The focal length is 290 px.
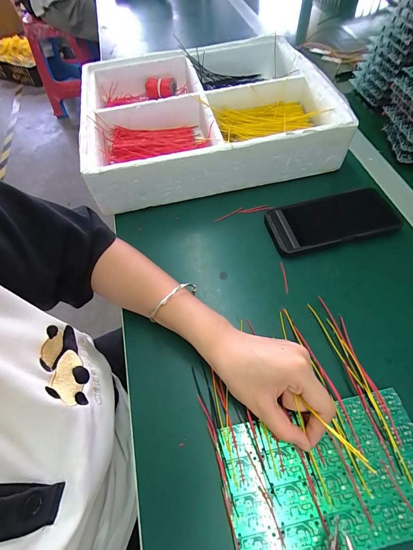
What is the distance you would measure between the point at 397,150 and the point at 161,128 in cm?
39.0

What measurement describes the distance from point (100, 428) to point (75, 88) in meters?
2.486

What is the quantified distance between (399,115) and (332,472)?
516mm

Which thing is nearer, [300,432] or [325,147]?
[300,432]

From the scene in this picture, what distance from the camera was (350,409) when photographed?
27.0cm

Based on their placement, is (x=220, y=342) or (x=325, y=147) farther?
(x=325, y=147)

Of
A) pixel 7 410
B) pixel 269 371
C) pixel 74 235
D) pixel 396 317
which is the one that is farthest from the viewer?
pixel 396 317

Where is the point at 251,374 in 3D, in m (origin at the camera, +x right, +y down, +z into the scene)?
(0.039, 0.085, 0.248)

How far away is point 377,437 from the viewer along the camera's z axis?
0.840ft

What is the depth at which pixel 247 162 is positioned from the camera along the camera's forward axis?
0.405 metres

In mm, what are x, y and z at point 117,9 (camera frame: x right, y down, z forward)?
(-356, -1069, 1172)

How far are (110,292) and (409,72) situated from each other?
530 mm

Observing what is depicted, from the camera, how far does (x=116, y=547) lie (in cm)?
33.7

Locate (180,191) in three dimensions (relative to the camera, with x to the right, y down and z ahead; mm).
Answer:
(-38, -124, 430)

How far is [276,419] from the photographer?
24.3 centimetres

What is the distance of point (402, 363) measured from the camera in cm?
30.1

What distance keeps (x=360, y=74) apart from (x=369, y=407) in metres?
0.638

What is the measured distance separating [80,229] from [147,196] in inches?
5.88

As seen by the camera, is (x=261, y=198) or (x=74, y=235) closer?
(x=74, y=235)

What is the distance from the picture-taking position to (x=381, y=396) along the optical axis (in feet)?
0.894

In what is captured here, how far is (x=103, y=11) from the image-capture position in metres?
1.266

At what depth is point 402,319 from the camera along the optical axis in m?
0.323

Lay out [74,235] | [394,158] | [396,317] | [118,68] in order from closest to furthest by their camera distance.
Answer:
[74,235], [396,317], [394,158], [118,68]
